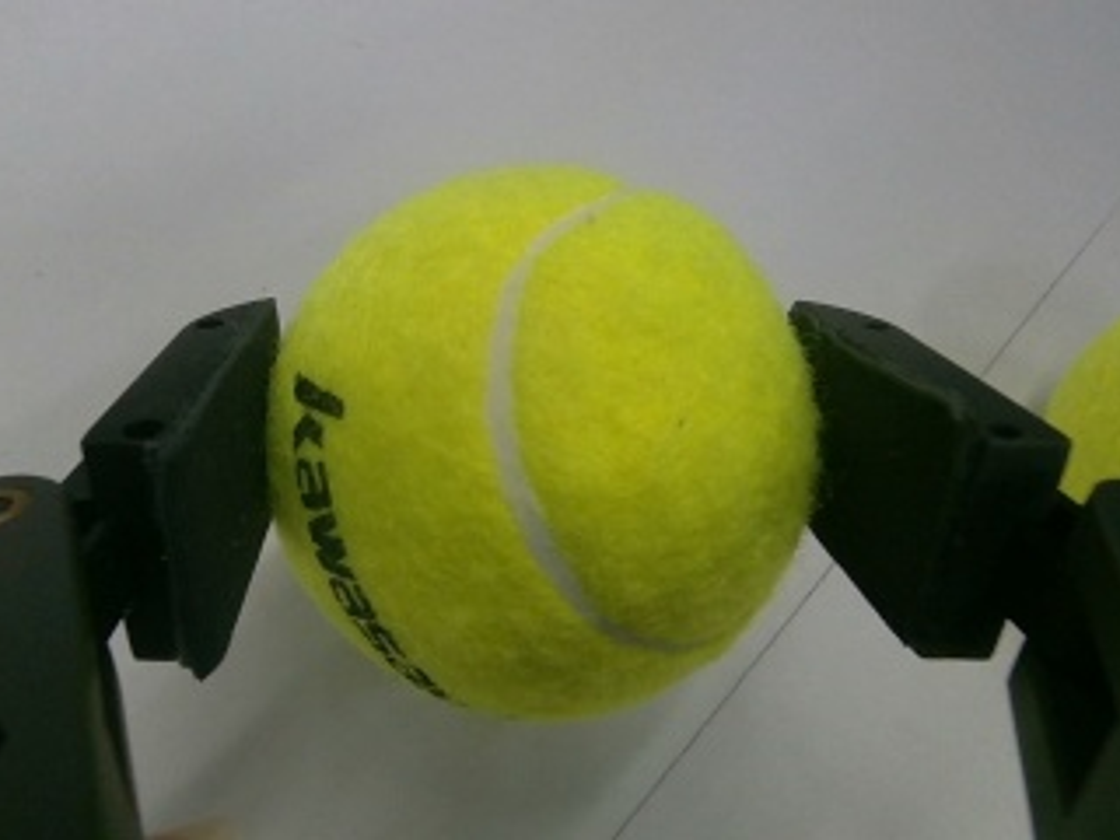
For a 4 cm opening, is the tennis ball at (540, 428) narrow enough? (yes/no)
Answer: No.
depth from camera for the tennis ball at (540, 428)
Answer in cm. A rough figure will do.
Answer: 7 cm or so.
